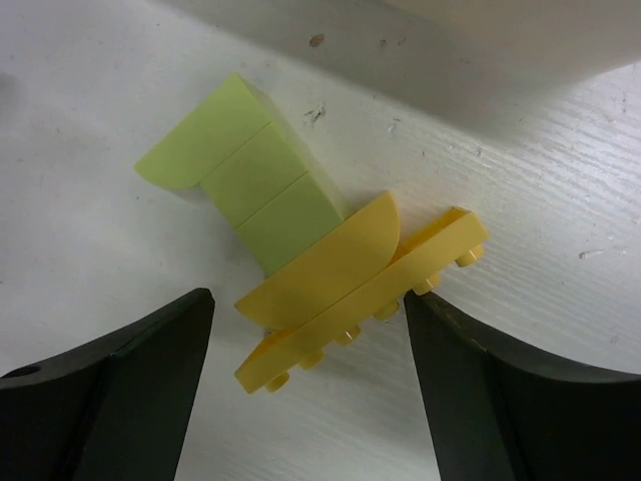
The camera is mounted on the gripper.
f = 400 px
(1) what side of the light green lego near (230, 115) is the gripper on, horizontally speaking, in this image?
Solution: Right.
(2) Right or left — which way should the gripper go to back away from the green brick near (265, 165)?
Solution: Right.
